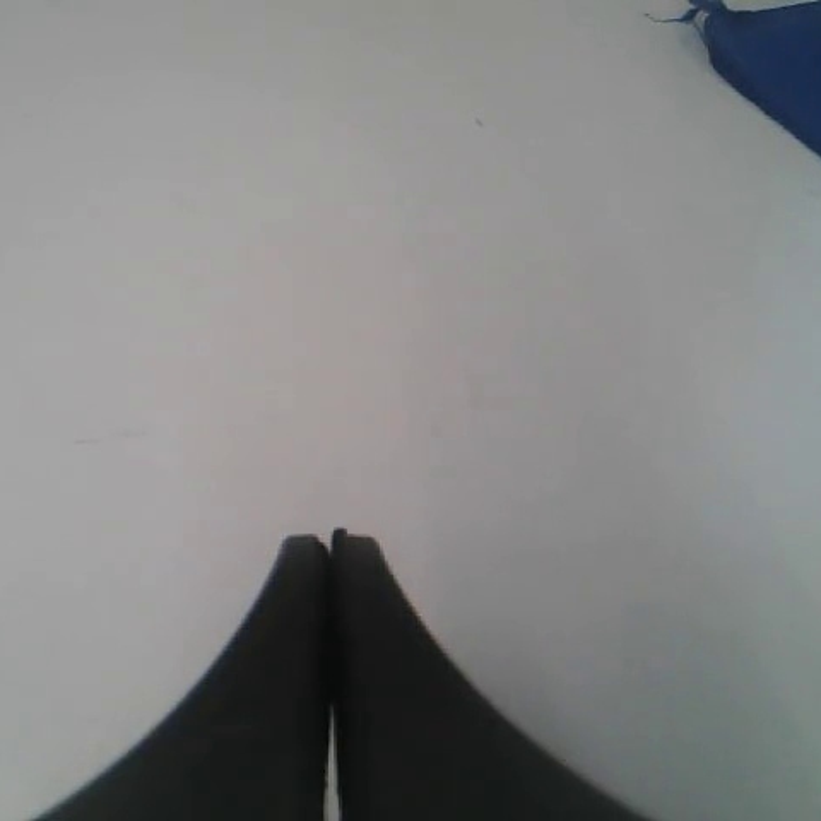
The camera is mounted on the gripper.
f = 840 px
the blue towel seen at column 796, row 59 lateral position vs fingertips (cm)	right: 23
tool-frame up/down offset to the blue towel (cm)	up: 7
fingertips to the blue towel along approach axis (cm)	33
